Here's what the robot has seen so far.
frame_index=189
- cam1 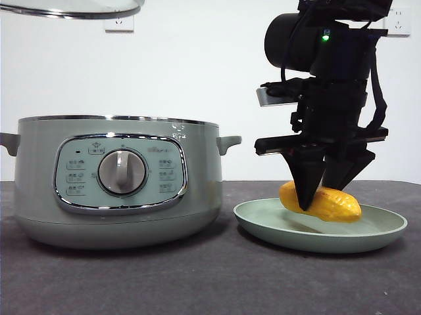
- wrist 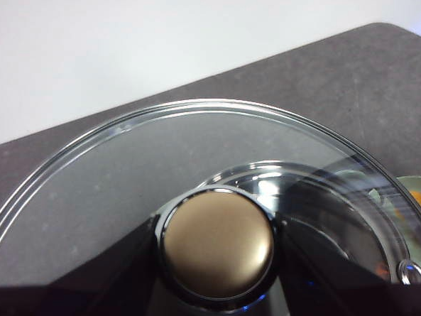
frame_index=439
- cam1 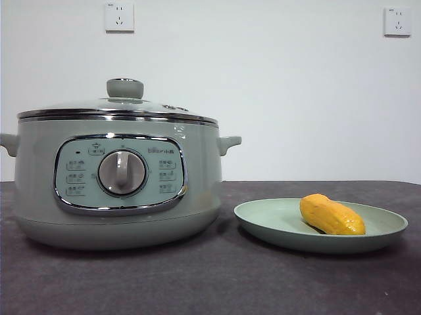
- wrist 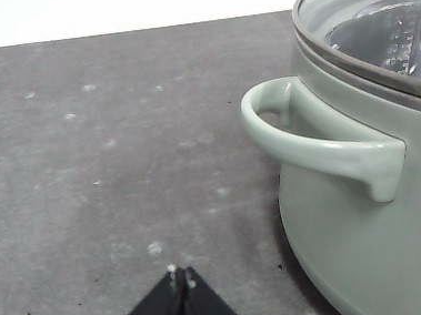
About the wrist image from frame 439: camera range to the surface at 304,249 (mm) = 262
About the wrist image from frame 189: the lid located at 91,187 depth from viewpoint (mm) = 182
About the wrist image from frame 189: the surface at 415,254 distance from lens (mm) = 156
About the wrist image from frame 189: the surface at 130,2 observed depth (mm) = 625
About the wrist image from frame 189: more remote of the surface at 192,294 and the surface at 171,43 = surface at 171,43
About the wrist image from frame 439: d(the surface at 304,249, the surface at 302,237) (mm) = 6
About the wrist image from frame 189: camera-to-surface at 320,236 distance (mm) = 169
